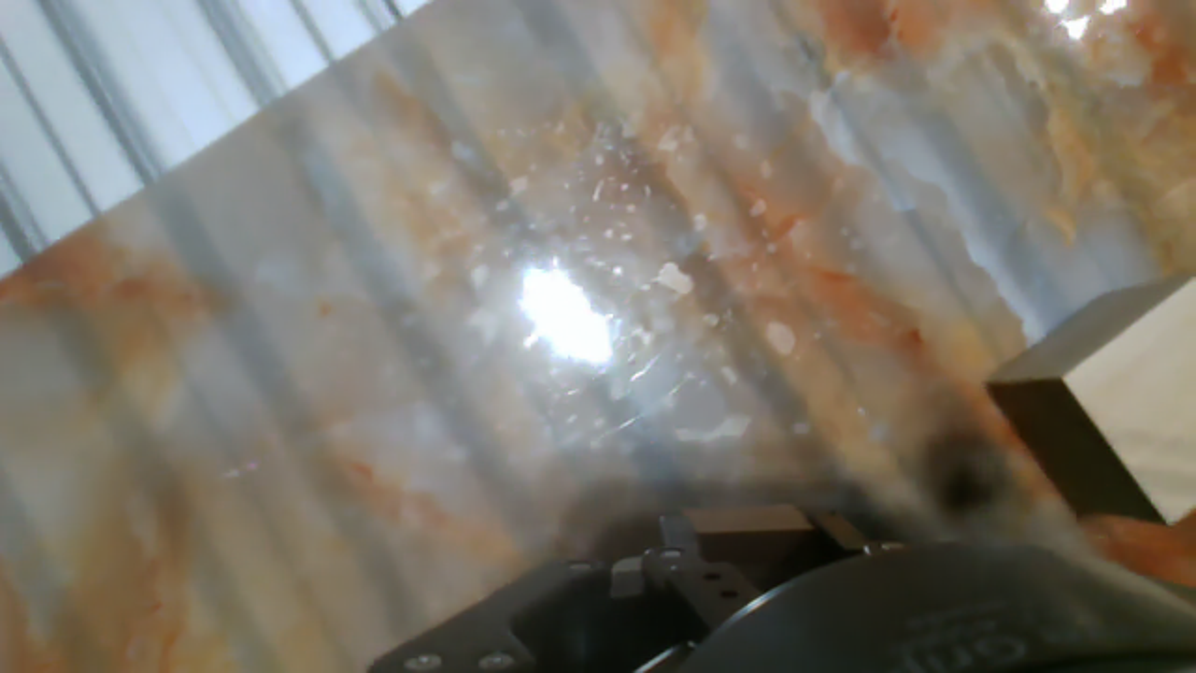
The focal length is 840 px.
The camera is 27.1 cm above the table.
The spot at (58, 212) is 0.0 cm above the table.
